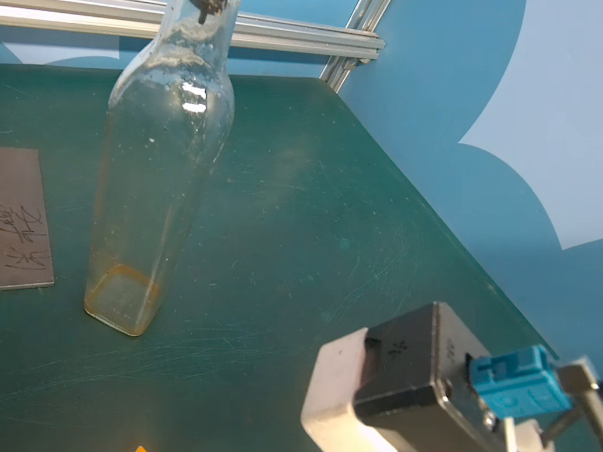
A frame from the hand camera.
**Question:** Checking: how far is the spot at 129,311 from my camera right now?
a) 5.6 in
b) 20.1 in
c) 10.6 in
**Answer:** c) 10.6 in

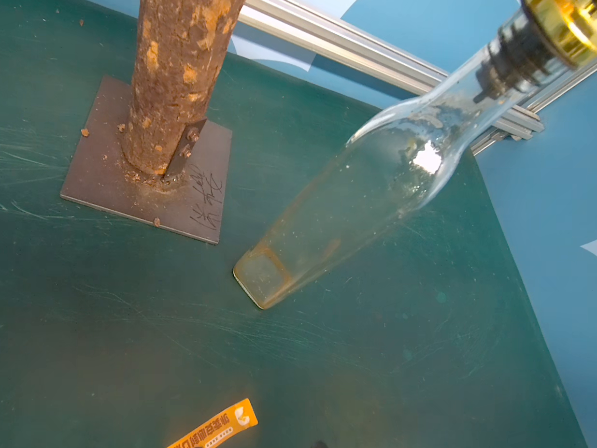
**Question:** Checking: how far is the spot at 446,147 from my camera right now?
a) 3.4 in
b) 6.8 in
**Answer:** b) 6.8 in

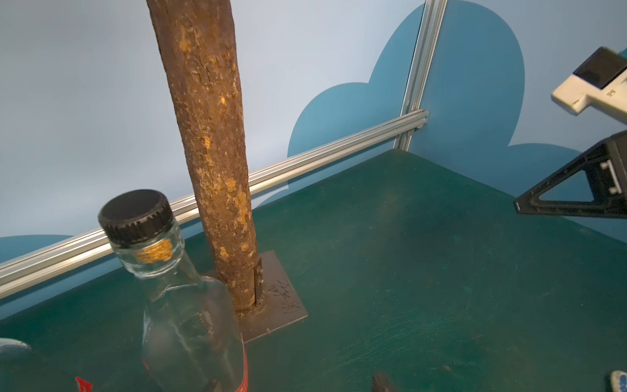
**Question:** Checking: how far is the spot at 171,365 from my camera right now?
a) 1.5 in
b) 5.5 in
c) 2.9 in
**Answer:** b) 5.5 in

